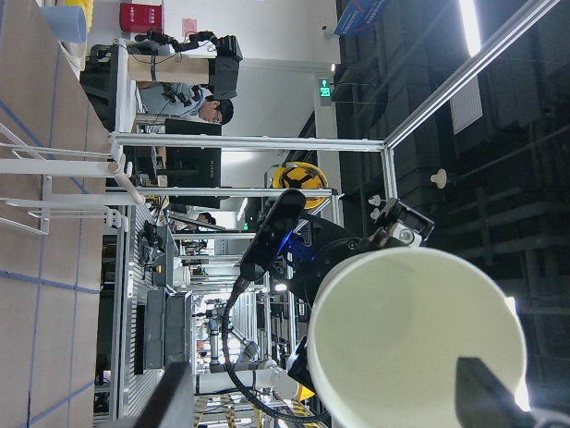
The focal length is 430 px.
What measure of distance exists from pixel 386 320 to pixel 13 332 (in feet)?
2.074

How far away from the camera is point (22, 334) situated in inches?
27.40

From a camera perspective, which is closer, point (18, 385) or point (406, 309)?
point (406, 309)

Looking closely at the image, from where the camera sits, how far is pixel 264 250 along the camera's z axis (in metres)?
0.392

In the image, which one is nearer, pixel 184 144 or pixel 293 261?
pixel 293 261

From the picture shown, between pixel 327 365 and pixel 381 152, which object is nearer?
pixel 327 365

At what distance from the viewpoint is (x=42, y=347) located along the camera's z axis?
0.784m

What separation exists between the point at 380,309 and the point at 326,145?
1169mm

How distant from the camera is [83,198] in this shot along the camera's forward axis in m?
0.780

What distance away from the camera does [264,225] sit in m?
0.392

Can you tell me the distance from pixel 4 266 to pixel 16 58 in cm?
32.2

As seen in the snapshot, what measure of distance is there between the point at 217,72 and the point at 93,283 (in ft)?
4.510

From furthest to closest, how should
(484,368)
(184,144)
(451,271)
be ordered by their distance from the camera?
(184,144), (451,271), (484,368)

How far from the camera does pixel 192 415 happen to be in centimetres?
14.7

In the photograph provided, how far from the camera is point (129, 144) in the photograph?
4.266 ft

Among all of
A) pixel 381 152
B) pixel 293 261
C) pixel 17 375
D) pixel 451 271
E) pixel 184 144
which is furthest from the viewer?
pixel 381 152

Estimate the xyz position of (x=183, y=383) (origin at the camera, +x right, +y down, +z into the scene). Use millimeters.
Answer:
(-31, 52, 133)

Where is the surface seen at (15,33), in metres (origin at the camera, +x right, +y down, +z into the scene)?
(-0.417, -0.278, 0.662)

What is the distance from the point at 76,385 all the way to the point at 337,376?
0.952m

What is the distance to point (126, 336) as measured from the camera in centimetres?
168.5

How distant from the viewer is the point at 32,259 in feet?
2.419

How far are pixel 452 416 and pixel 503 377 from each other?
36 millimetres

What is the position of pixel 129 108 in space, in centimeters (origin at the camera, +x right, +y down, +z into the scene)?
(-76.5, -51.9, 212.0)
